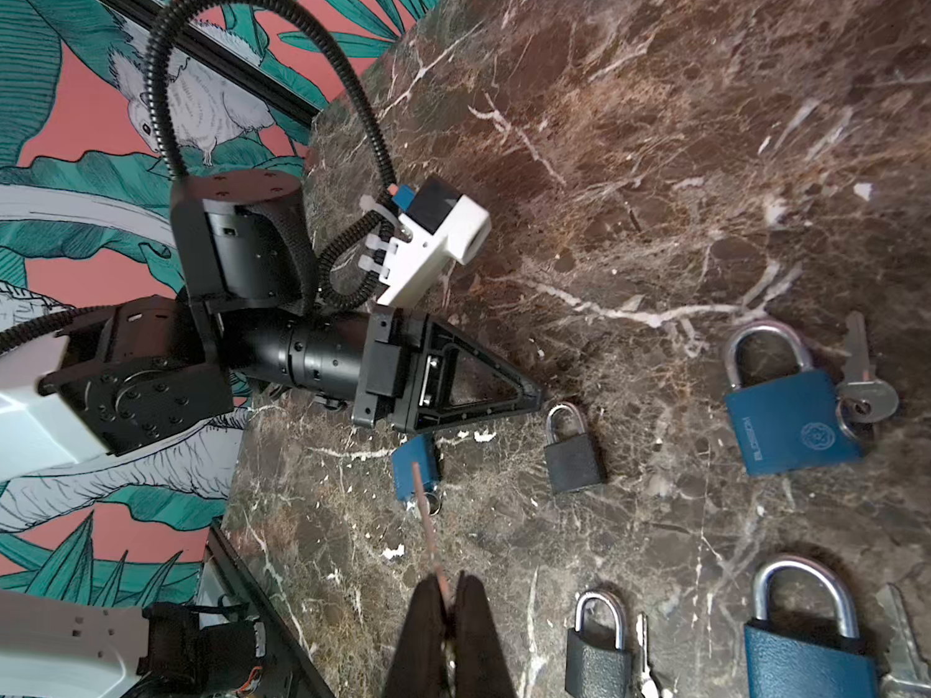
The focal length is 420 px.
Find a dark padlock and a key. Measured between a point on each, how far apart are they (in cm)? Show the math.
Dark padlock: pixel (598, 669), depth ~ 20.9 cm
Key: pixel (905, 695), depth ~ 14.3 cm
Gap in the image plane ~ 8.9 cm
Depth gap = 20.9 - 14.3 = 6.6 cm
Total distance = sqrt(gap in the image plane**2 + depth gap**2) = sqrt(8.9**2 + 6.6**2) = 11.1 cm
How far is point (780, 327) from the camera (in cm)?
18.3
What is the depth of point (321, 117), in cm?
74.4
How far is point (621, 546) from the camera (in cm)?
22.3
